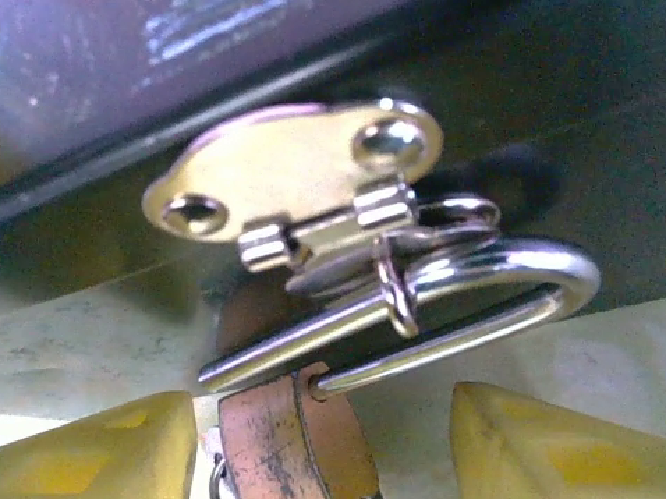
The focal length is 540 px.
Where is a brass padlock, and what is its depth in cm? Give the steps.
Position in the image: (298, 459)
Endpoints: (234, 486), (367, 444)
Apparent size = √((367 - 234)² + (486 - 444)²) = 139 px
Actual size ≈ 2.4 cm
Depth = focal length × actual size / apparent size = 540 × 2.4 / 139 = 9.3 cm
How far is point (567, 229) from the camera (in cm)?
6.4
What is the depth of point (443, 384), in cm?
10.3
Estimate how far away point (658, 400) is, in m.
0.086
